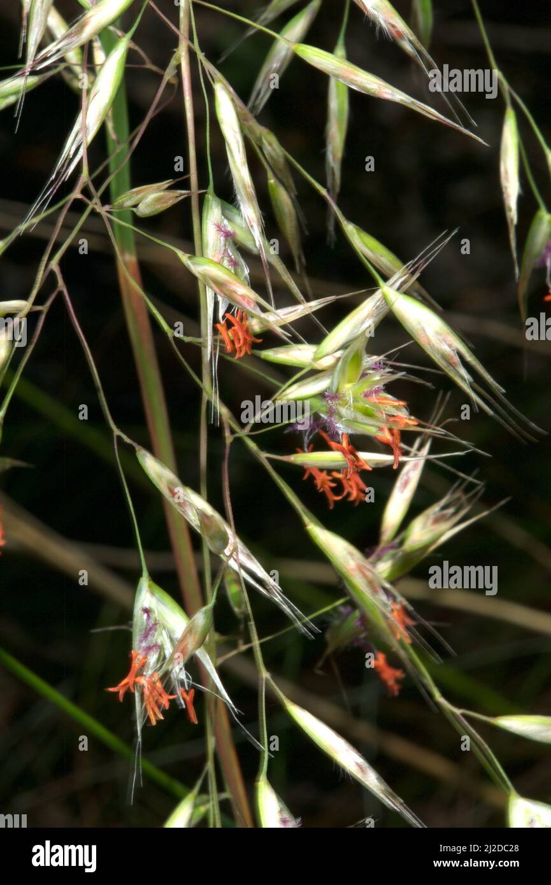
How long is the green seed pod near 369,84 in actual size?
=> 1.3cm
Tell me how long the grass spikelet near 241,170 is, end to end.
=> 1.3cm
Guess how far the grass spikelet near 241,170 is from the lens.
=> 6.5cm
